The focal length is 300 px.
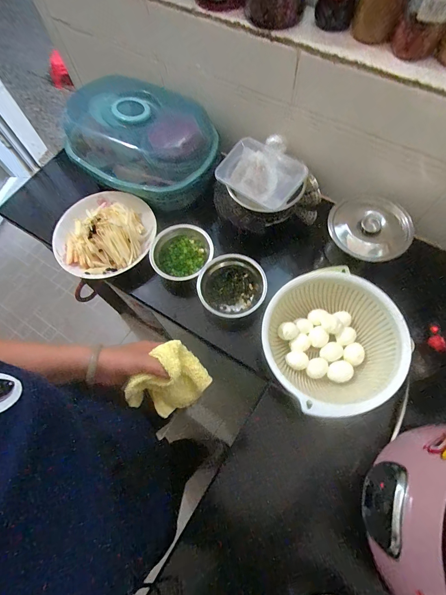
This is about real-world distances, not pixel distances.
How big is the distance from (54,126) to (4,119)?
0.453 meters

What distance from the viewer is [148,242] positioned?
0.669 m

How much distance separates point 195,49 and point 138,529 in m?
0.918

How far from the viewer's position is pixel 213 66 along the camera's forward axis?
2.170ft

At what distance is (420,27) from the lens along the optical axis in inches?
17.43

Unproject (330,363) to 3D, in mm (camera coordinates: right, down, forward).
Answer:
(195, 120, 541)

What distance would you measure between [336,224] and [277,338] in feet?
0.903

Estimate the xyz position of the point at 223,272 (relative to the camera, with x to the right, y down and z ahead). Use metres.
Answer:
(0.001, -0.052, 0.633)

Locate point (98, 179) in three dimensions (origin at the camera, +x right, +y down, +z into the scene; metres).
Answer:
(-0.288, -0.276, 0.703)

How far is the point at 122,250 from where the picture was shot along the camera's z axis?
0.661 m

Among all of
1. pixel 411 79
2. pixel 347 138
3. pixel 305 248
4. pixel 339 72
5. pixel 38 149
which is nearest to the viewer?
pixel 411 79

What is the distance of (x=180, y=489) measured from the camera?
53.0 cm

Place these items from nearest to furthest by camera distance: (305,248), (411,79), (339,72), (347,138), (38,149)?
(411,79)
(339,72)
(347,138)
(305,248)
(38,149)

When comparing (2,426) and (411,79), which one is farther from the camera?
(411,79)

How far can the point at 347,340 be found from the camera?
553 millimetres

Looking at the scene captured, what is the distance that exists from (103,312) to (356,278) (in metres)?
1.311

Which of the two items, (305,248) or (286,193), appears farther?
(305,248)

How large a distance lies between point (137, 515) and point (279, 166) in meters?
0.695

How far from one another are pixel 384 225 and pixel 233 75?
0.456 meters

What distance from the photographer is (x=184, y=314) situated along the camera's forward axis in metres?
0.677

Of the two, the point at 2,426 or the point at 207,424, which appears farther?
the point at 207,424

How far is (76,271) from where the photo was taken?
2.136 feet

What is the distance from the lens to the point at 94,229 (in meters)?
0.631
